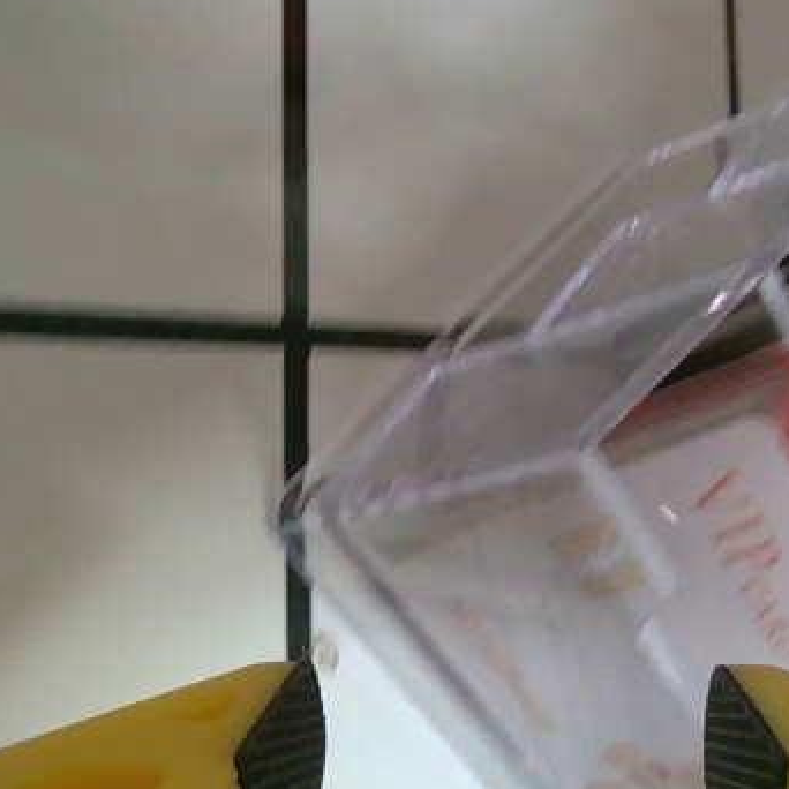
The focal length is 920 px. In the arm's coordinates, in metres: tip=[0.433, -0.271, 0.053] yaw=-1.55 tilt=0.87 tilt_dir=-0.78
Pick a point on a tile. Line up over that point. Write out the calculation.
Tile: at (21, 531)
Spot straight below the gripper: (314, 645)
Error right in the picture ≈ -0.038 m
Error up in the picture ≈ 0.017 m
Picture right, in the arm's axes = (cos(yaw), sin(yaw)) = (cos(-1.55), sin(-1.55)) = (0.021, -1.000)
Picture up, in the arm's axes = (-sin(yaw), cos(yaw)) = (1.000, 0.021)
Move = error right × picture right + error up × picture up = -0.038 × (0.021, -1.000) + 0.017 × (1.000, 0.021) = (0.016, 0.038) m
Goal = tip + move = (0.433, -0.271) + (0.016, 0.038) = (0.449, -0.233) m
Length of the move = √(0.016² + 0.038²) = 0.041 m
Already lined up (within 0.02 m)? 0.041 ≥ 0.02, so no
